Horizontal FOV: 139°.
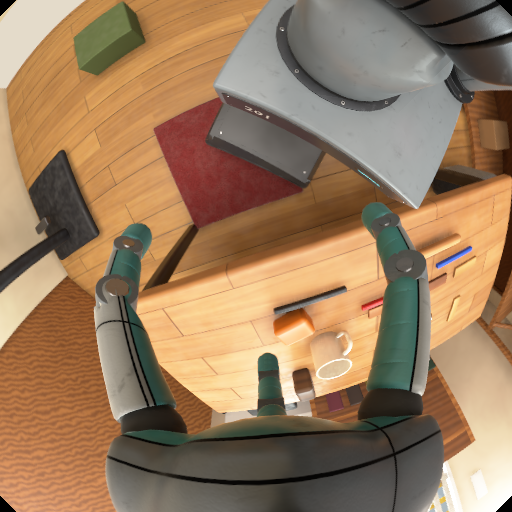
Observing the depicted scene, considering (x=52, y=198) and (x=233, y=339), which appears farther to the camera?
(x=52, y=198)

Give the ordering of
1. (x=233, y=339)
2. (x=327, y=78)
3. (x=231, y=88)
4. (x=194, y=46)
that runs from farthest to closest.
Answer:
(x=194, y=46) > (x=233, y=339) > (x=231, y=88) > (x=327, y=78)

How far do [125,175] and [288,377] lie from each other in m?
1.234

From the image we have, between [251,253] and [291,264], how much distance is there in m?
0.798

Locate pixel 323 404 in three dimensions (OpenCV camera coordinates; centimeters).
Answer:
(40.8, 89.7, 101.3)

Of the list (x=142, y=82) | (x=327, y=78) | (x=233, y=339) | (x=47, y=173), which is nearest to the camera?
(x=327, y=78)

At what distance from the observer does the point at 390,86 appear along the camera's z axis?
0.108 metres

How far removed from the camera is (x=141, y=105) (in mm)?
789

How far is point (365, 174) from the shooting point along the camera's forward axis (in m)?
0.242

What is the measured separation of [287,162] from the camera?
0.741 m

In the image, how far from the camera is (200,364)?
1.837 feet

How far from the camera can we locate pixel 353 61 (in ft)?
0.332

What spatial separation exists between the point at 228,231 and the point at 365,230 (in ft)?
2.772

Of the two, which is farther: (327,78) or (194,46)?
(194,46)

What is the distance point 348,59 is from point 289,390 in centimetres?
84.3

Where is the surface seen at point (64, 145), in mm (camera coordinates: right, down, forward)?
(-1219, -703, 814)

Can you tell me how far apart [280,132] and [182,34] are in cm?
83.8

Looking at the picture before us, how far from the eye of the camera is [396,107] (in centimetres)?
16.7

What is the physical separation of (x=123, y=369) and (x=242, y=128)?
0.806 meters

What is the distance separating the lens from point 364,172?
234 millimetres

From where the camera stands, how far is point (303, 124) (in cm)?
18.6

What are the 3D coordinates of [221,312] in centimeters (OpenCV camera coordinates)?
(-7.8, 12.7, 46.1)

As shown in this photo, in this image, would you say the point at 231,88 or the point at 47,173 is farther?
the point at 47,173
